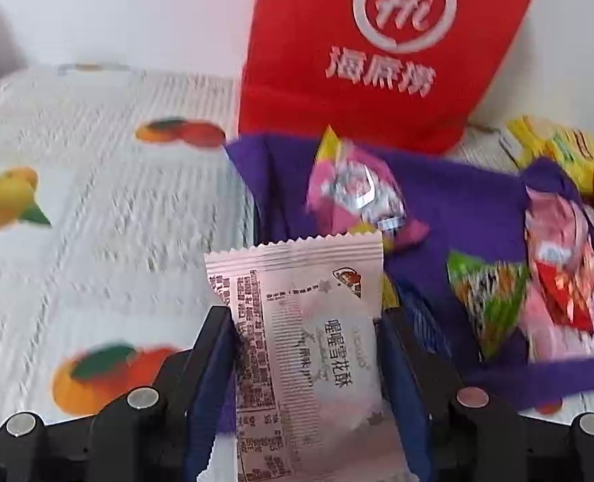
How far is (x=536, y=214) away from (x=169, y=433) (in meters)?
0.361

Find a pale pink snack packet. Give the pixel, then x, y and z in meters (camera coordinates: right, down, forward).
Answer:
(306, 351), at (0.003, 0.031, 0.113)

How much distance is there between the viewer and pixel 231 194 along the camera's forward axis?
1.040 feet

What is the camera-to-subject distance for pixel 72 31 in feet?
1.247

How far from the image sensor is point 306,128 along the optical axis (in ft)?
1.228

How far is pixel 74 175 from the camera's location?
294 mm

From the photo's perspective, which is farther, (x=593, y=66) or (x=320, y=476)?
(x=593, y=66)

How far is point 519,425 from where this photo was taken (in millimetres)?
66

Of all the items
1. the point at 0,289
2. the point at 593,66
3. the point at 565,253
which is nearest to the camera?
the point at 0,289

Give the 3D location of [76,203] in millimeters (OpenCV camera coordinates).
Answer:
(-161, -25, 276)

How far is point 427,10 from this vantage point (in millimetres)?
283

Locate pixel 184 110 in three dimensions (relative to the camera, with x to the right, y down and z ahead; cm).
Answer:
(-11.2, -12.7, 38.9)

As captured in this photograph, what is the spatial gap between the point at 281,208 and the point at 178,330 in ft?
0.392

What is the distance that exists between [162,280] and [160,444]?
19.1 centimetres

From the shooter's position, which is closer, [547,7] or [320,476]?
[320,476]

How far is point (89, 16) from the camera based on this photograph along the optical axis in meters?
0.370

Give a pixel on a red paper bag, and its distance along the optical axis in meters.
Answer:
(395, 10), 0.284 meters

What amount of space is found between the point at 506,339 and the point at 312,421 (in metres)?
0.196

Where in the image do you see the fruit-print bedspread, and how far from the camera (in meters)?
(39, 283), 0.227 meters

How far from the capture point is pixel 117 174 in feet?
1.002
